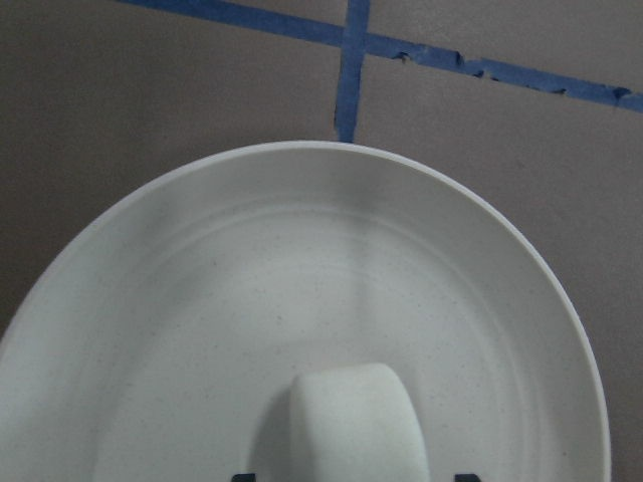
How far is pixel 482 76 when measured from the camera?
0.206m

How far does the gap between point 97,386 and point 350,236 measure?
102 millimetres

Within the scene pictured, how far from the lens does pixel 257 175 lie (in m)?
0.162

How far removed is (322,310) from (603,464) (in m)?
0.113

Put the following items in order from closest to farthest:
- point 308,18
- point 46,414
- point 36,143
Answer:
point 46,414 < point 36,143 < point 308,18

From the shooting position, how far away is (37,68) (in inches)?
6.88

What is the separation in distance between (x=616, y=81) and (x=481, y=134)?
0.076 metres

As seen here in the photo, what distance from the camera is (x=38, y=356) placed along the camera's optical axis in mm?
142

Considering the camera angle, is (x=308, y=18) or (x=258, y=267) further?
(x=308, y=18)

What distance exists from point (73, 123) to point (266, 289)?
0.095 m

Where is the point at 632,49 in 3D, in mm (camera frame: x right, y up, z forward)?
(149, 93, 222)

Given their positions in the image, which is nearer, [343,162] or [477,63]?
[343,162]

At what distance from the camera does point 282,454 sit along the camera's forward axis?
6.47 inches

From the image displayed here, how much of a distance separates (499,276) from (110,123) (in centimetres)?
15.9

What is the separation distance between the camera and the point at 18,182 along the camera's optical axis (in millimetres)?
168

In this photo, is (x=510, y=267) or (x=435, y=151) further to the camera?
(x=435, y=151)

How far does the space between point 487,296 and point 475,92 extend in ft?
0.295

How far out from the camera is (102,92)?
17.8 centimetres

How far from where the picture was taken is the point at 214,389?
0.164m

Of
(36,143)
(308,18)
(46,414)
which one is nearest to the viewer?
(46,414)

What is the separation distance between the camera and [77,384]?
0.151m

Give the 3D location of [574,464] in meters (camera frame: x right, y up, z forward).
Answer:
(0.091, -0.080, 0.168)

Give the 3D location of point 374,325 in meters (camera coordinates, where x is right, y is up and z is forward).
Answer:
(0.020, -0.031, 0.178)
